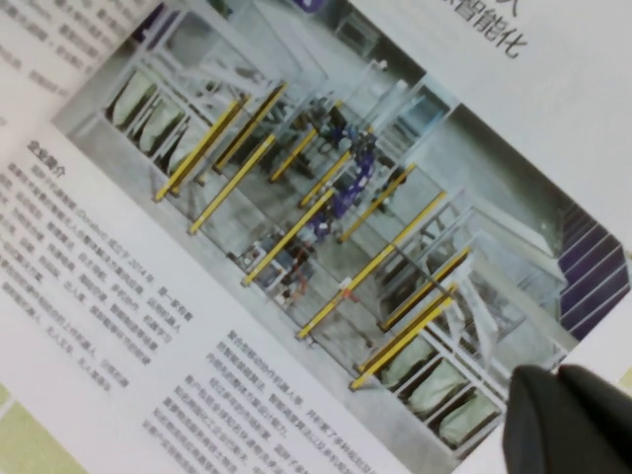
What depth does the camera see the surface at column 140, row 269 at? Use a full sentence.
The depth of the surface at column 140, row 269 is 0.200 meters.
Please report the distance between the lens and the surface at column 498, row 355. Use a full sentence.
The surface at column 498, row 355 appears at a camera distance of 0.190 meters.
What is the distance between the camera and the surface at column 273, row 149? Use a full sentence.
The z-distance from the camera to the surface at column 273, row 149 is 0.199 meters.
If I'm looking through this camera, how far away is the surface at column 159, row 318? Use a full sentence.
Looking through the camera, the surface at column 159, row 318 is about 0.200 meters away.
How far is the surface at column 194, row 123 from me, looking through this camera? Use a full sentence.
The camera is separated from the surface at column 194, row 123 by 0.201 meters.
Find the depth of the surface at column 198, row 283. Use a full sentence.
Relative to the camera, the surface at column 198, row 283 sits at a depth of 0.199 meters.
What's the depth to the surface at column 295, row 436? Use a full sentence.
In camera coordinates, the surface at column 295, row 436 has a depth of 0.194 meters.
